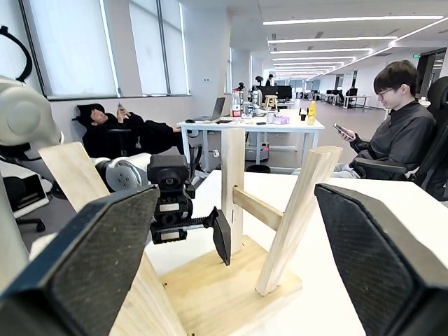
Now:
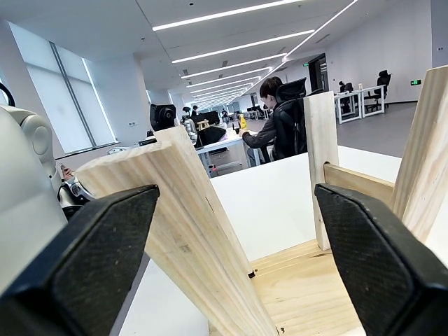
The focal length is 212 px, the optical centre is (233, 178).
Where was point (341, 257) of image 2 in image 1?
on the gripper
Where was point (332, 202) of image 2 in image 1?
on the gripper
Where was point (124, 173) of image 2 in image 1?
moved
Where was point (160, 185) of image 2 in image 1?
moved
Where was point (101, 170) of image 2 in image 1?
moved
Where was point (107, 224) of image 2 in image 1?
on the gripper
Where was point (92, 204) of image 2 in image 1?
on the gripper
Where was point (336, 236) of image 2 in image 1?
on the gripper
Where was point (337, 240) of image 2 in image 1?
on the gripper
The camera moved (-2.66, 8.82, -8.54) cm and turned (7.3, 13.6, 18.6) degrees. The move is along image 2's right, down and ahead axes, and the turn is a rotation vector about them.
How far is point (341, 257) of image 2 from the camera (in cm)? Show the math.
In image 1: it moves with the camera, so can't triangulate
Depth by eye ≈ 8.0 cm
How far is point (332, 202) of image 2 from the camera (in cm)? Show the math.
In image 1: it moves with the camera, so can't triangulate
Depth by eye ≈ 8.6 cm
